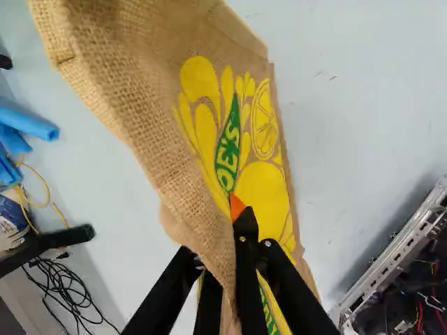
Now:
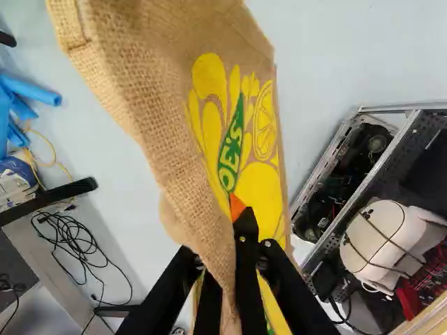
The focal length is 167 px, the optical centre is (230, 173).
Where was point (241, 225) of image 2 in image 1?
on the gripper
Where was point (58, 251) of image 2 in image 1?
[48, 299]
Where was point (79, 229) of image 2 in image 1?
[73, 280]
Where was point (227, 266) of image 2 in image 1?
moved
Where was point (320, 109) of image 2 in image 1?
[399, 162]
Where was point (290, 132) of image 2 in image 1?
[352, 188]
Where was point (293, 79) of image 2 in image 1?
[362, 121]
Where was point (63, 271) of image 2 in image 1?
[55, 320]
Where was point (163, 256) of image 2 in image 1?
hidden
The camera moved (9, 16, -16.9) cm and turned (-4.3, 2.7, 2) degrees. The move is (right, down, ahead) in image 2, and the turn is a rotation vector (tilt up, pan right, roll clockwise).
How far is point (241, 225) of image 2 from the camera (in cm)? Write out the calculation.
In image 1: it moves with the camera, so can't triangulate
Estimated depth ≈ 14.3 cm
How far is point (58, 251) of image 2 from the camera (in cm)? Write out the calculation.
In image 1: (48, 299)
Lens distortion: too large to triangulate
Estimated depth ≈ 103.9 cm
